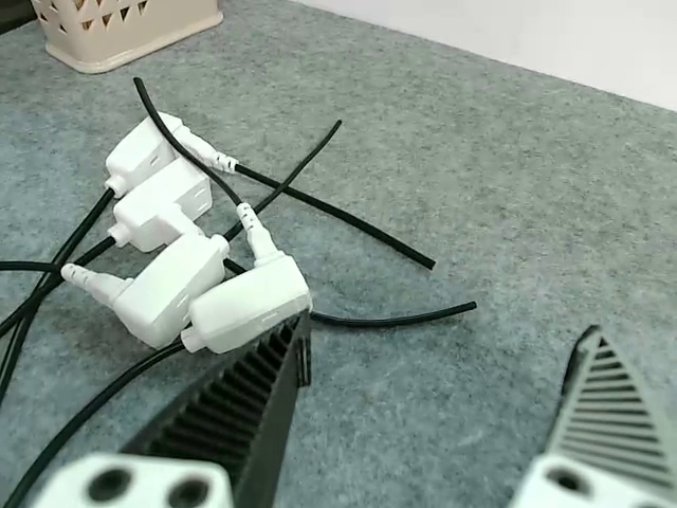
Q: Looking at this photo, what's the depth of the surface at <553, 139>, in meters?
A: 0.338 metres.
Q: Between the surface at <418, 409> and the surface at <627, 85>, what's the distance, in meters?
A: 0.344 metres.
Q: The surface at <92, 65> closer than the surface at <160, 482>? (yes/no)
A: No.
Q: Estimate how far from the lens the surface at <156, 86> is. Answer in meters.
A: 0.358 metres.
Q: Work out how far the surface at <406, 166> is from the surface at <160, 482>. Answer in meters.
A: 0.261 metres.
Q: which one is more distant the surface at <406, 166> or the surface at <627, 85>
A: The surface at <627, 85>.
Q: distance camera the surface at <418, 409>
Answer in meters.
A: 0.198 metres.
